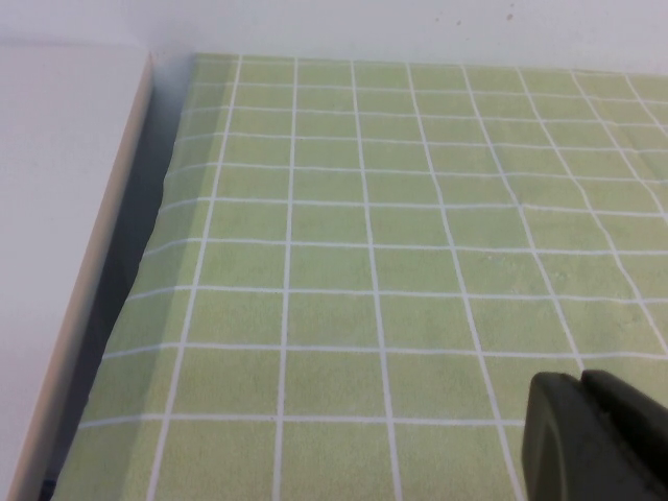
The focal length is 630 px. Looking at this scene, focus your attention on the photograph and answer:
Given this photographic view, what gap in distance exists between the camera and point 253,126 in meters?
0.497

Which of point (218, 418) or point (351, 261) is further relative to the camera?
point (351, 261)

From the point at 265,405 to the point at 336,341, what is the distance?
54mm

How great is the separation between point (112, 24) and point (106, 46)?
0.023 m

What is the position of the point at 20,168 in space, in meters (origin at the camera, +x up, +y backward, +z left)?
(0.062, -0.435, 0.212)

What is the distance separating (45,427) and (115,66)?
367 millimetres

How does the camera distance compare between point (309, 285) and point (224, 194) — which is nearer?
point (309, 285)

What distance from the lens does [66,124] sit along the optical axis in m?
0.481

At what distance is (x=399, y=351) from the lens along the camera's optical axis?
0.329m

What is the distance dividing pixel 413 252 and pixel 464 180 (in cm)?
9.7

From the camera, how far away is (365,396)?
306mm

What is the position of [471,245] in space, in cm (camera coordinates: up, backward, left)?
(0.8, -40.0, -9.0)

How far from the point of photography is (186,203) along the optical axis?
0.418 metres

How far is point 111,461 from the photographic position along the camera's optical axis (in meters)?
0.271

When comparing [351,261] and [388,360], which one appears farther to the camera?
[351,261]

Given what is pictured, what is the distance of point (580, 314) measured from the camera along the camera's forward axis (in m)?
0.358

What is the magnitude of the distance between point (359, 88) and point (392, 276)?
24.8 cm

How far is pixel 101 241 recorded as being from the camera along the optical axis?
15.68 inches

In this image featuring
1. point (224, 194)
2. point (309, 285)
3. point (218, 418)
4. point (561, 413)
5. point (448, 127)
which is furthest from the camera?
point (448, 127)

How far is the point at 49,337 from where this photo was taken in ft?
1.064

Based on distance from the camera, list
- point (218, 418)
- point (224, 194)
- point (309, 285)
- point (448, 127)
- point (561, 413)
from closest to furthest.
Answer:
point (561, 413) < point (218, 418) < point (309, 285) < point (224, 194) < point (448, 127)

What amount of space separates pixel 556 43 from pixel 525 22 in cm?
4.0

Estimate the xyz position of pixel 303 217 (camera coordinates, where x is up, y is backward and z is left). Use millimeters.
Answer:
(27, -411, 18)
